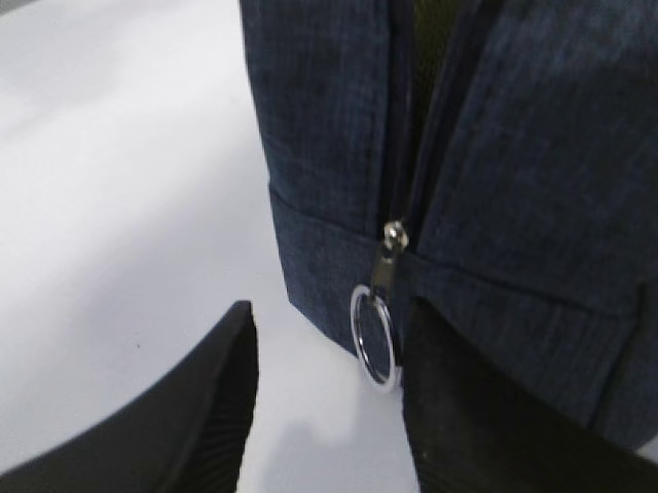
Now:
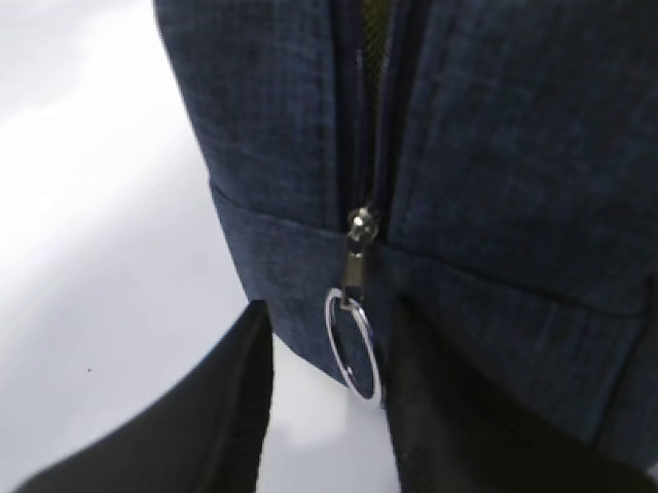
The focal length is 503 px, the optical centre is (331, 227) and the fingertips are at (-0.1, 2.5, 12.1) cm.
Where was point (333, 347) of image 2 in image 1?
[354, 338]
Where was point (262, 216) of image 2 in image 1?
[311, 218]
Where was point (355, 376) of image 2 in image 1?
[371, 364]
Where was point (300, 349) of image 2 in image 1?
[332, 333]
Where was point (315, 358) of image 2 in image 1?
[343, 342]
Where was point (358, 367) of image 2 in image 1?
[376, 356]
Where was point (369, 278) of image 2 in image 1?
[396, 281]
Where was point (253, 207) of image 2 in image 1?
[304, 211]
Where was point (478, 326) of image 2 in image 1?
[490, 326]
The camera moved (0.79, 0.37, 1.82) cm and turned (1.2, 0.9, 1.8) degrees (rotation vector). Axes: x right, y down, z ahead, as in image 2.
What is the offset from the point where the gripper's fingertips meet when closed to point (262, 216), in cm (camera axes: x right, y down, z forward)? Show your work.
Same point in image 1: (311, 218)
Lens distortion: small
With the camera's turn undone = (311, 218) rotated by (-1.2, -0.9, -1.8) degrees = (303, 229)
Parallax in x = 303 - 262 = 41 px
Pixels from centre = 303 - 331 = -28 px
Depth = (focal length × move right - pixels from centre × move ahead) / parallax = (503 × 0.79 - (-28) × 1.82) / 41 = (397.37 - (-50.96)) / 41 = 448.33 / 41 = 10.9 cm
Right of the camera = (x - centre x) × depth / focal length = (262 - 331) × 10.9 / 503 = -1.5 cm
Down from the camera = (y - centre y) × depth / focal length = (216 - 227) × 10.9 / 503 = -0.2 cm
Offset = (right, down, depth) - fingertips = (-1.5, -0.2, 10.9) - (-0.1, 2.5, 12.1) = (-1.4, -2.7, -1.2) cm
Between the fingers? no
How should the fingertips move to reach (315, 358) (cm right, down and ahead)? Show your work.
Same point in image 1: (343, 342)
Lens distortion: small
With the camera's turn undone = (343, 342) rotated by (-1.2, -0.9, -1.8) degrees = (339, 353)
Parallax in x = 339 - 315 = 24 px
Pixels from centre = 339 - 331 = 8 px
Depth = (focal length × move right - pixels from centre × move ahead) / parallax = (503 × 0.79 - 8 × 1.82) / 24 = (397.37 - 14.56) / 24 = 382.81 / 24 = 16.0 cm
Right of the camera = (x - centre x) × depth / focal length = (315 - 331) × 16.0 / 503 = -0.5 cm
Down from the camera = (y - centre y) × depth / focal length = (358 - 227) × 16.0 / 503 = 4.2 cm
Offset = (right, down, depth) - fingertips = (-0.5, 4.2, 16.0) - (-0.1, 2.5, 12.1) = (-0.4, 1.7, 3.9) cm
Between the fingers? no
